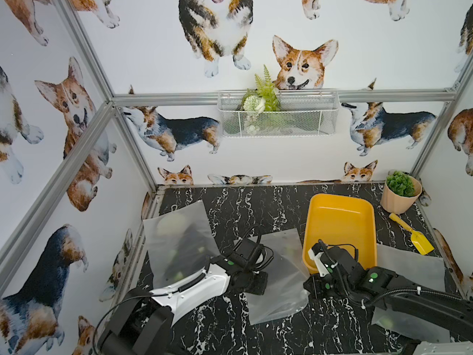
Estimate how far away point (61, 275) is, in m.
0.708
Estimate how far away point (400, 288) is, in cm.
55.4
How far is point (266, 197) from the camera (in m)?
1.202
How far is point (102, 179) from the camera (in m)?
0.885
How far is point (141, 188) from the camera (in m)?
1.217
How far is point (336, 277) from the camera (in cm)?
64.7
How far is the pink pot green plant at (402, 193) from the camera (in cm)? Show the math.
Opposite edges: (396, 214), (407, 172)
Actual size ≈ 17.3 cm
Apparent size = sqrt((407 - 396)^2 + (214 - 172)^2) = 43 px
Focal length ≈ 270 px
Depth = focal length * actual size / apparent size = 270 * 17.3 / 43 = 108.6 cm
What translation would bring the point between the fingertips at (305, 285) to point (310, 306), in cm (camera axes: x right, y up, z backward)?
2.6, -8.7, -6.7
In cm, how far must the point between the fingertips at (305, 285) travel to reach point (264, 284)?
12.9
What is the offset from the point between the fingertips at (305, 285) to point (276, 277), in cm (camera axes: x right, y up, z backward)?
-8.5, -0.2, -10.0
